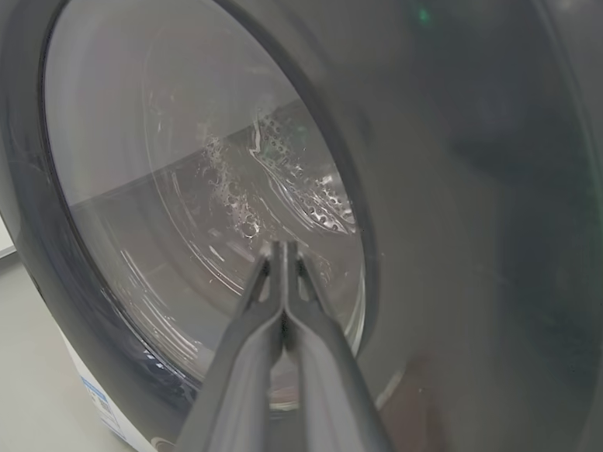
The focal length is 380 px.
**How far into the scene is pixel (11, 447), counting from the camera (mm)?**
roughly 556 millimeters

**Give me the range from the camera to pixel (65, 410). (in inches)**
roughly 24.6 inches

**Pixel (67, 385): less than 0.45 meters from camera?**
no

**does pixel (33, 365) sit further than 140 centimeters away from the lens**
no

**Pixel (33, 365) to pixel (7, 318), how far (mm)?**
roughly 240 millimeters

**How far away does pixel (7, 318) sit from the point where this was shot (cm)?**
roughly 87.6 centimeters

